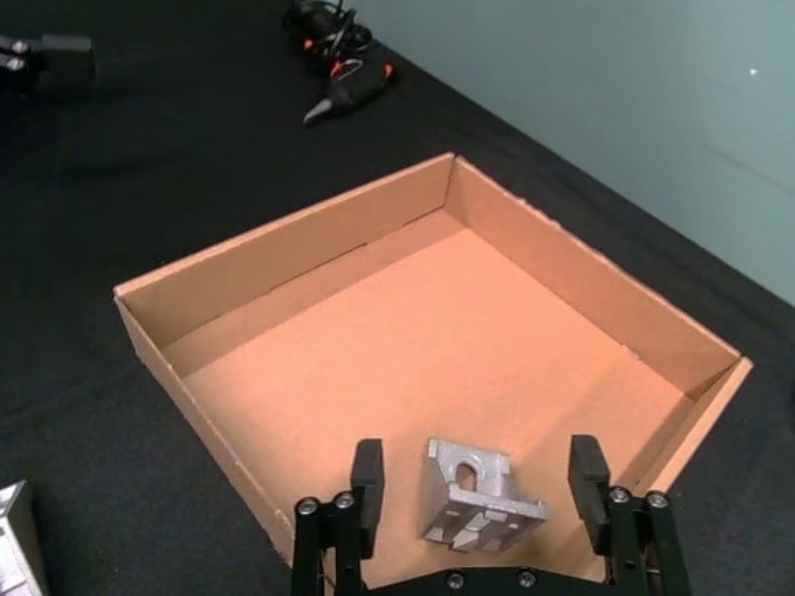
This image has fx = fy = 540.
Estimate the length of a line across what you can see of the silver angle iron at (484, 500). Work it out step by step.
Real size ≈ 3.6 cm
Endpoints: (482, 548), (488, 451)
Apparent size = √((488 - 482)² + (548 - 451)²) = 97 px
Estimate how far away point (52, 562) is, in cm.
18.1
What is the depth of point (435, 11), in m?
0.835
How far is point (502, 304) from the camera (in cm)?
30.1
